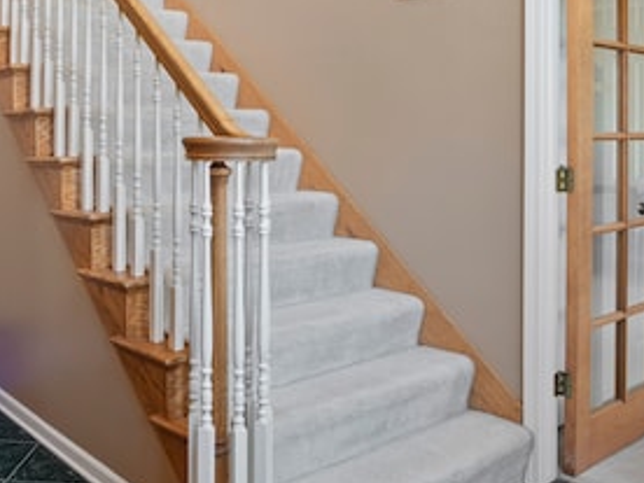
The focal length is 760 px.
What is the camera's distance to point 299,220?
304 centimetres

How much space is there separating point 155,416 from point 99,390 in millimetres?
435

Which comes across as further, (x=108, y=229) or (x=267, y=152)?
(x=108, y=229)

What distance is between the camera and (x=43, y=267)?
2.87m

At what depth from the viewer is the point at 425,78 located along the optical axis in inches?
114

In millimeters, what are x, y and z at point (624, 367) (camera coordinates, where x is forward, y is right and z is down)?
(3142, 1143, 474)

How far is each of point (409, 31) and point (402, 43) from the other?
0.17 ft

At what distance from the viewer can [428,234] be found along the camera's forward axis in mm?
2954

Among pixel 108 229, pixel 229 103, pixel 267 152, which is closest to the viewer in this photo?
pixel 267 152

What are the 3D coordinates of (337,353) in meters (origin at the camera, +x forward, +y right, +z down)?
(2.67, 0.04, 0.38)

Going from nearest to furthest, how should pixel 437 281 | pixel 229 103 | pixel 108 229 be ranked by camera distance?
pixel 108 229 < pixel 437 281 < pixel 229 103

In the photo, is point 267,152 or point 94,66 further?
point 94,66

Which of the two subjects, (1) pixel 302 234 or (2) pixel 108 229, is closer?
(2) pixel 108 229

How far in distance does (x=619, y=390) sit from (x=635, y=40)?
137cm

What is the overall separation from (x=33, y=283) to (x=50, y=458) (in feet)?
2.21

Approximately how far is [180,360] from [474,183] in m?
1.27

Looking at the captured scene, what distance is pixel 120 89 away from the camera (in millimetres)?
2279

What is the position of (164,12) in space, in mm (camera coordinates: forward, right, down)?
(3829, -829, -1203)

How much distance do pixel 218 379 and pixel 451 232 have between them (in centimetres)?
130

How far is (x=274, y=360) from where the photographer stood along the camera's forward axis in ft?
8.12

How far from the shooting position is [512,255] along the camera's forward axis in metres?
2.72

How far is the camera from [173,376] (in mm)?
2153

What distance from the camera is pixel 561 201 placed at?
2.68 metres
